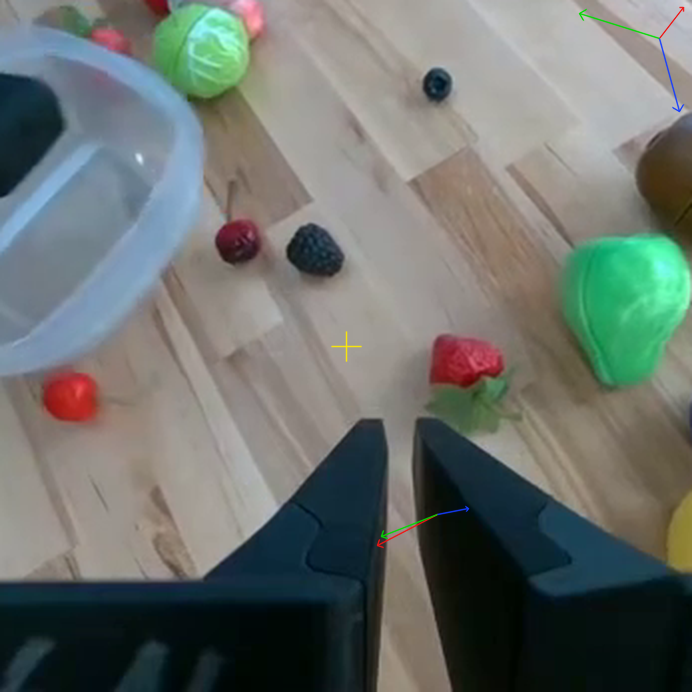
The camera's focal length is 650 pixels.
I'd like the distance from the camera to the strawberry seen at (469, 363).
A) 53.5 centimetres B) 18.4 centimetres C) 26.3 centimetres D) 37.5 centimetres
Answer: C
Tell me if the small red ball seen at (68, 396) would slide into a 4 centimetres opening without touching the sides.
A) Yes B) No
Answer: A
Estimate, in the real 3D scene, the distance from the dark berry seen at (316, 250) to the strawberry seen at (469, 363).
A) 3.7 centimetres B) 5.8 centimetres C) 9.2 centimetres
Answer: C
